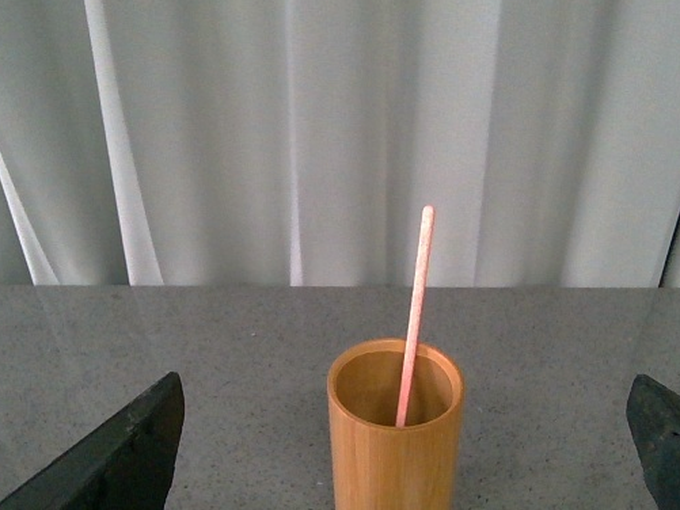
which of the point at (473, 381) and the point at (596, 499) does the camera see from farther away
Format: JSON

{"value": "point at (473, 381)"}

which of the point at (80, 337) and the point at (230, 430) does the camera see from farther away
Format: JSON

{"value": "point at (80, 337)"}

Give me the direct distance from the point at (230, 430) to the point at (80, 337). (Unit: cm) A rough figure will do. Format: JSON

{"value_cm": 23}

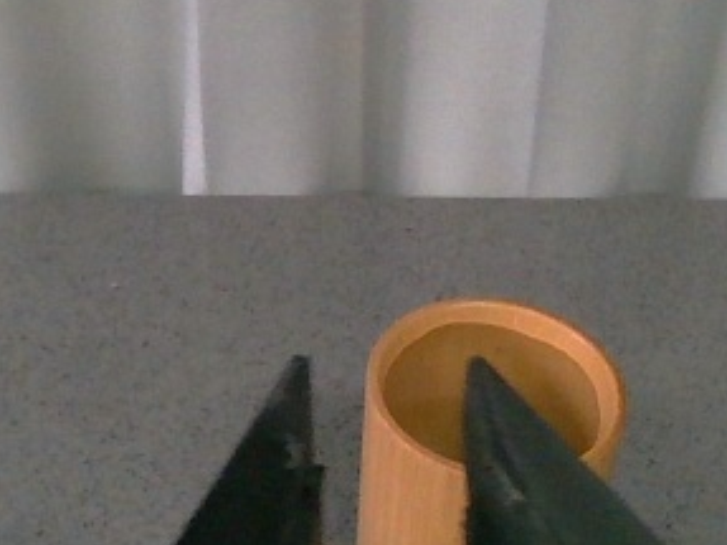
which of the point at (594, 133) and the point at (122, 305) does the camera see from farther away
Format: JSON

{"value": "point at (594, 133)"}

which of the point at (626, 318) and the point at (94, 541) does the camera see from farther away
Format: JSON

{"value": "point at (626, 318)"}

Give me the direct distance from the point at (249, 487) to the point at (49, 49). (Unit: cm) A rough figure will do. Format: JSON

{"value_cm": 59}

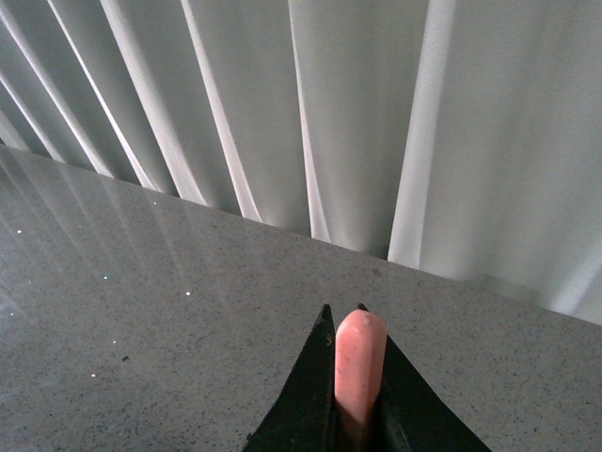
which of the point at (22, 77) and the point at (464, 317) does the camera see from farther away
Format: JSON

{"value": "point at (22, 77)"}

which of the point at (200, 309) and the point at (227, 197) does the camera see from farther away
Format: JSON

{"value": "point at (227, 197)"}

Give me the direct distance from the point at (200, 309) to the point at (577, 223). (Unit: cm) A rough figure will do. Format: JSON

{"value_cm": 45}

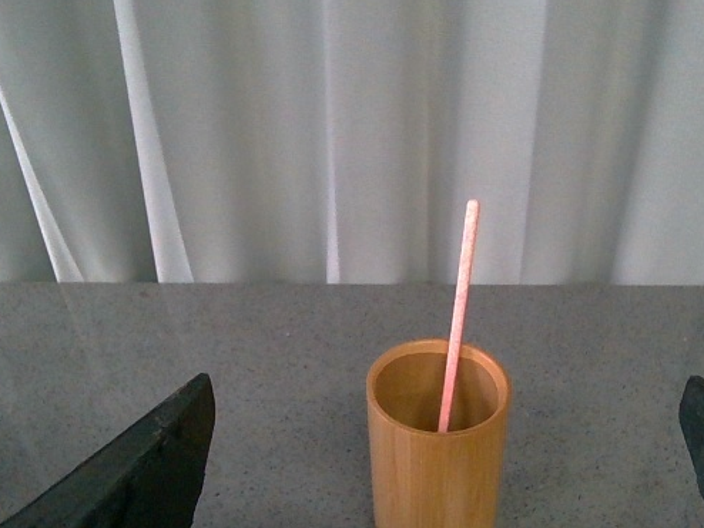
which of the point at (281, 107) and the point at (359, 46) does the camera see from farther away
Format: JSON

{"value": "point at (281, 107)"}

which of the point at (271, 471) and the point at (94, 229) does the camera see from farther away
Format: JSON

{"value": "point at (94, 229)"}

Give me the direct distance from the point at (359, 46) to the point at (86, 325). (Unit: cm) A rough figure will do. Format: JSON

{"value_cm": 41}

